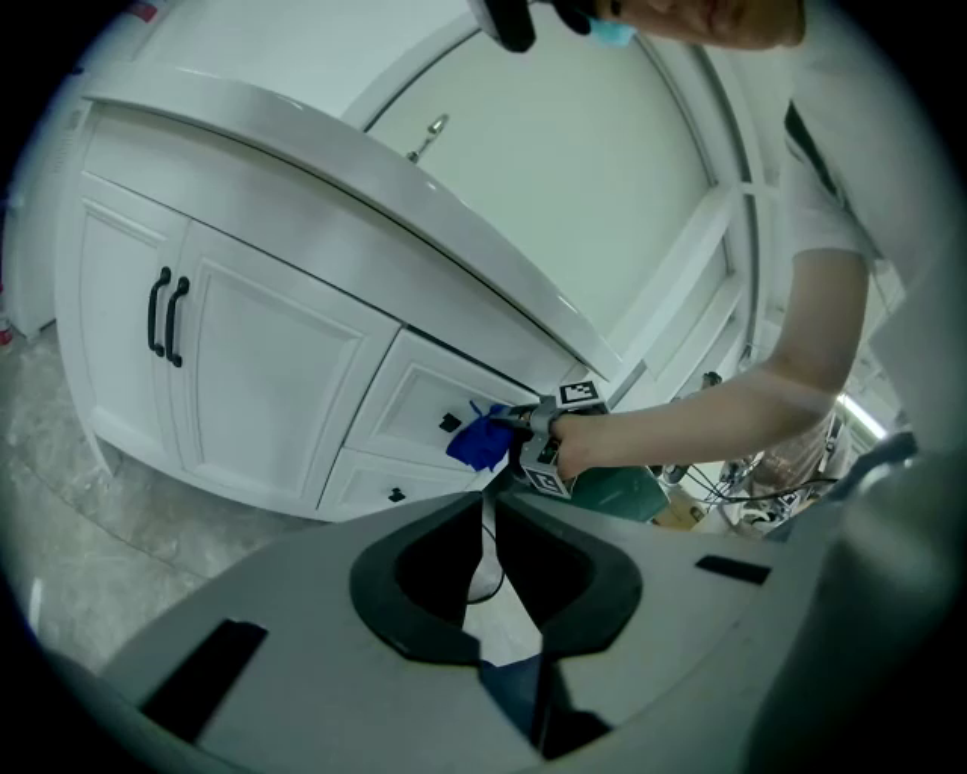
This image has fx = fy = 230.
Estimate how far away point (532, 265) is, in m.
0.237
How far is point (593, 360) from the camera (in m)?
0.357
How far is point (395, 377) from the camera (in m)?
0.297
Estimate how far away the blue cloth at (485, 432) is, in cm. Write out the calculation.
True size ≈ 11.1 cm
Opposite edges: (469, 464), (499, 405)
Size in the image = √((499 − 469)² + (464 − 405)²) = 66 px
Distance = focal length × true size / size in the image = 230 × 11.1 / 66 = 38.7 cm
